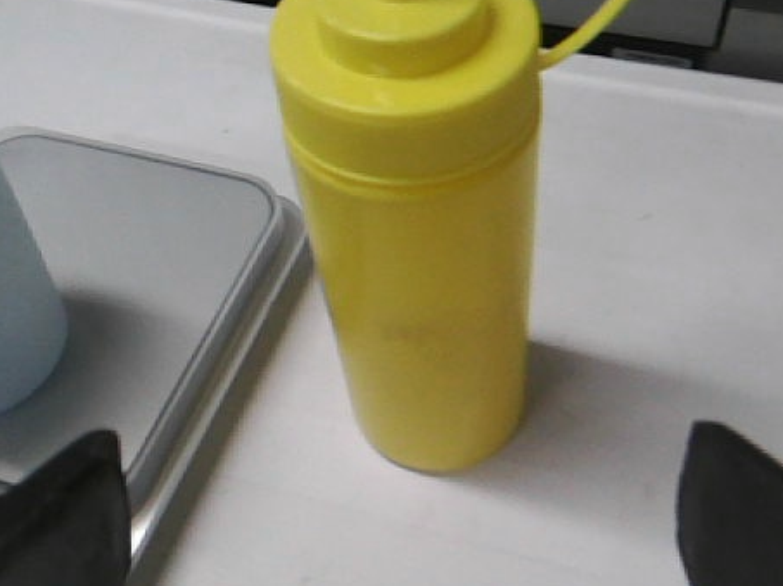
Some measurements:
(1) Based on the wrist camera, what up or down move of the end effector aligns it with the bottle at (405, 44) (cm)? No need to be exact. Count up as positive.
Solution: 5
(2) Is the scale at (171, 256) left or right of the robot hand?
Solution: left
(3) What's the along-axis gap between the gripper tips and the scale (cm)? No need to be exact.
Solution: 20
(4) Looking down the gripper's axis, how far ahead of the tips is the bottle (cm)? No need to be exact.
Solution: 7
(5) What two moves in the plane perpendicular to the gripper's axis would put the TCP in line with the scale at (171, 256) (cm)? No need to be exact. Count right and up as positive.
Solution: [-9, -4]
